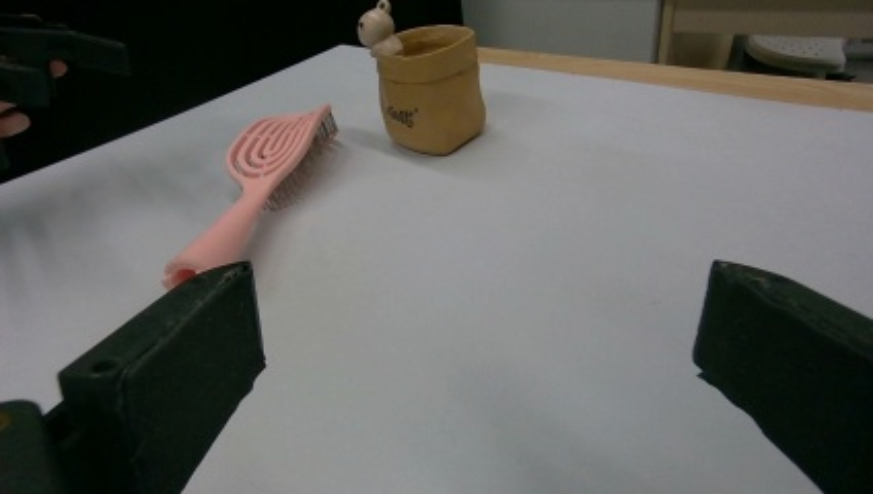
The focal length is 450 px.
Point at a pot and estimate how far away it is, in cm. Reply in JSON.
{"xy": [431, 87], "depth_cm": 31.1}
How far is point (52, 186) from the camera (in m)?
0.452
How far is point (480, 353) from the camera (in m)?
0.198
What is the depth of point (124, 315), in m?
0.267
